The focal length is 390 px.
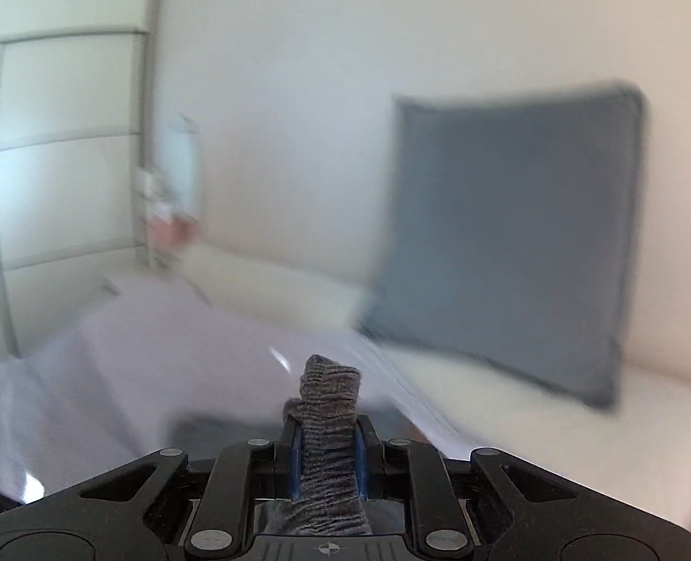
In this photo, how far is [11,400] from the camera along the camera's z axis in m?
0.619

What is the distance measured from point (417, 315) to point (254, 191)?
79.7cm

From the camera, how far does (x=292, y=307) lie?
76.1cm

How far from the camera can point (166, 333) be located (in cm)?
60.9

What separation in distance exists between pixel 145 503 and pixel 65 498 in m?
0.017

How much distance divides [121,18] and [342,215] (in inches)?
78.65

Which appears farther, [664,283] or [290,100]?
[290,100]

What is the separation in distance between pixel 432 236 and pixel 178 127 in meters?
1.499

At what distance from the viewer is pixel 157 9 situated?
169.0 cm

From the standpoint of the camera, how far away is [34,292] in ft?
5.449

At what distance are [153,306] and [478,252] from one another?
60.3cm

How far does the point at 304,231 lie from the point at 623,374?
0.809 m

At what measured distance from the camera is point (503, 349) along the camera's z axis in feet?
1.578

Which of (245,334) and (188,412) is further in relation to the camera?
(245,334)

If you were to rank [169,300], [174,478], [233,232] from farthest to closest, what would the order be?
[233,232] > [169,300] > [174,478]

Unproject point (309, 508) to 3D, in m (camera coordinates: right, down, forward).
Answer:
(-0.010, 0.065, 0.099)

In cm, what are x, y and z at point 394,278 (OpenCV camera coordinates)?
(7.6, -0.4, 61.2)

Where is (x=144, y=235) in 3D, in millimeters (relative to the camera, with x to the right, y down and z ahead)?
(-1108, -276, 1994)

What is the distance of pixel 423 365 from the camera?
53.7 cm

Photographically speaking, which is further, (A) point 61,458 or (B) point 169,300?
(B) point 169,300

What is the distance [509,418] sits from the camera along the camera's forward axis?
1.400ft

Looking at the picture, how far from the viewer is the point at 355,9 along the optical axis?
0.758m

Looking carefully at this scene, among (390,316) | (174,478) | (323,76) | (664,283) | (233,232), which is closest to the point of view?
(174,478)
